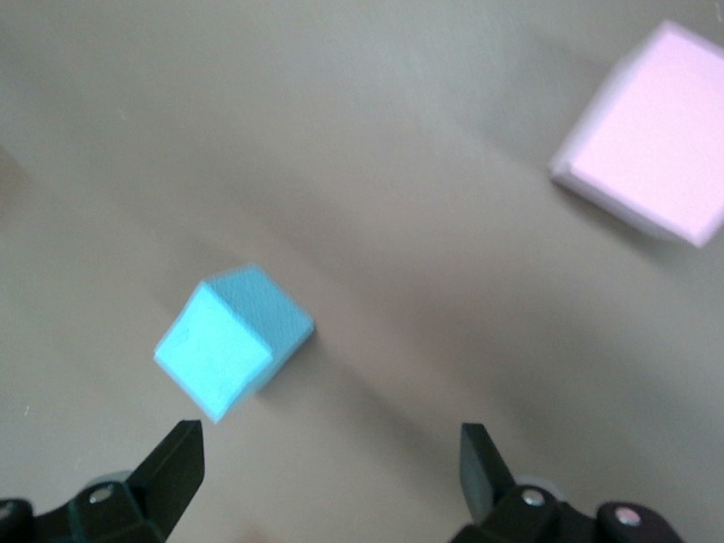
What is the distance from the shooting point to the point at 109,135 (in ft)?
1.056

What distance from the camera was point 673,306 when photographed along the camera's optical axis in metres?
0.240

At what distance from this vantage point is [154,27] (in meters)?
0.295

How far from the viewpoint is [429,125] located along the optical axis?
258 millimetres

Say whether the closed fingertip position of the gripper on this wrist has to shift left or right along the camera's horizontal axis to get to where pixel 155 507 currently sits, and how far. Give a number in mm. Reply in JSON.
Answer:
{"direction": "left", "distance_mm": 45}

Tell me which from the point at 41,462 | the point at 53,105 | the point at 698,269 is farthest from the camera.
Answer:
the point at 41,462

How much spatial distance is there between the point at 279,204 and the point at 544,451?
0.770 feet

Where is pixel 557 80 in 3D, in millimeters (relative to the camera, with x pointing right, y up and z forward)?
(104, 104, 235)

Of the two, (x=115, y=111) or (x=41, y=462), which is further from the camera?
(x=41, y=462)

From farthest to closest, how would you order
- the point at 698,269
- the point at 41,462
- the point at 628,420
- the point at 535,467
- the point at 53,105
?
the point at 41,462 > the point at 53,105 > the point at 535,467 > the point at 628,420 > the point at 698,269

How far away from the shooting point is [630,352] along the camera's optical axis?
25.0 centimetres

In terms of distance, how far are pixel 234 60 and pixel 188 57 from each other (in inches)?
1.40

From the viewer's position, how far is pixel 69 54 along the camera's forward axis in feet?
1.043

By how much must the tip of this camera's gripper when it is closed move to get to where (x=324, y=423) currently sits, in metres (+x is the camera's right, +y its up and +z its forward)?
(-0.019, -0.049, 0.153)

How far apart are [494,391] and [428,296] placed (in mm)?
74

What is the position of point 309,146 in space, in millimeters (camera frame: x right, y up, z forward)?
(-36, 82, 281)

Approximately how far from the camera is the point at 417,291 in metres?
0.279

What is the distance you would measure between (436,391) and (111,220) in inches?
10.83

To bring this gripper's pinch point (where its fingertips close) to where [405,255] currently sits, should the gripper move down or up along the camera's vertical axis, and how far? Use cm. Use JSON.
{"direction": "up", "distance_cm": 7.1}

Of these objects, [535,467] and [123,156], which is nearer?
[535,467]

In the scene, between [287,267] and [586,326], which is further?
[287,267]

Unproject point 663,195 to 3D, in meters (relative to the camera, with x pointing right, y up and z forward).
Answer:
(0.132, 0.035, 0.192)

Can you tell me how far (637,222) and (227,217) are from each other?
25.0cm

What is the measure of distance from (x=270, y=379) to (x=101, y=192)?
0.194 m

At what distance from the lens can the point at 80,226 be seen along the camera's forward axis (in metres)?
0.346

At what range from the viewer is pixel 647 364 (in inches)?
9.81

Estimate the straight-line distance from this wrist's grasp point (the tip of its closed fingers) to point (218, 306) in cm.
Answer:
12.3
